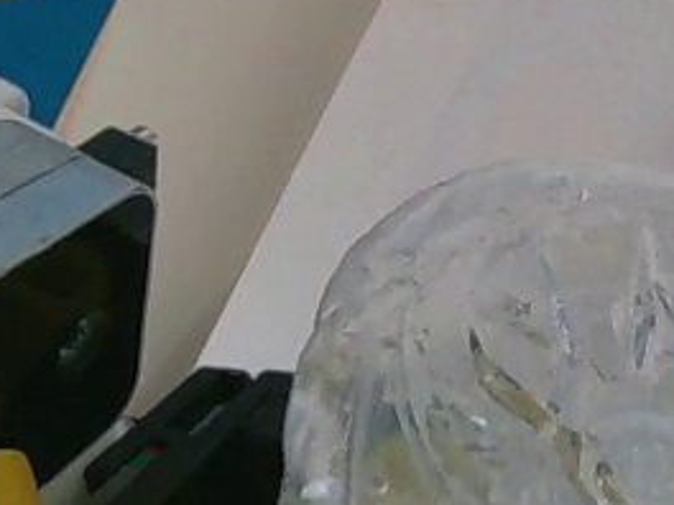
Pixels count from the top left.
Prompt: How far is the surface at (315, 164) from where the picture was taken, in cm? Number only.
Response: 61.7

Prompt: Give the depth of the surface at (215, 455) relative to the camera. Use cm. Number only.
Response: 16.7

Prompt: i need the depth for the surface at (292, 110)
Use cm. Number only.
Response: 68.2

Prompt: Can you tell how far the surface at (565, 167) is from the camera, in cm? Number only.
Response: 42.3

Prompt: Distance of the surface at (228, 156) from the lens, in cm? Number only.
Response: 67.9

Prompt: If you measured straight from the surface at (215, 455) to the surface at (236, 332) with a ruler, what would you get, in cm? Number only.
Response: 46.9

